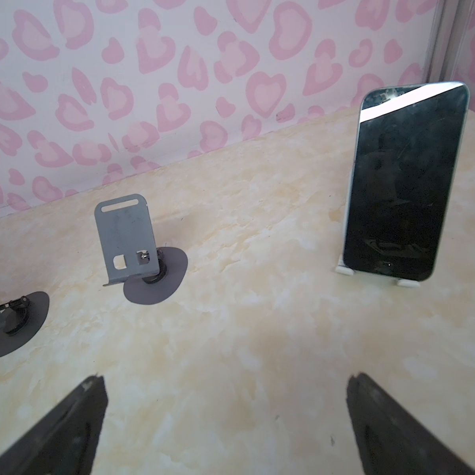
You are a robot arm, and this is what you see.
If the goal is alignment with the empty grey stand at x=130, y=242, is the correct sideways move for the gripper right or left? left
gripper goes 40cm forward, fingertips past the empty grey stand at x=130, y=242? yes
